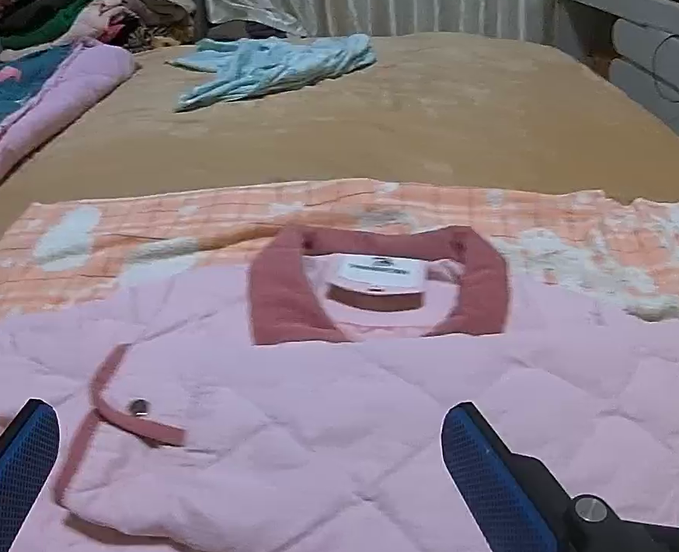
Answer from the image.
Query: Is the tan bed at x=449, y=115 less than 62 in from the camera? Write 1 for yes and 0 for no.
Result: 1
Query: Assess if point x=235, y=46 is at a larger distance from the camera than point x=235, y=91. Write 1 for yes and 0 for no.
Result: 1
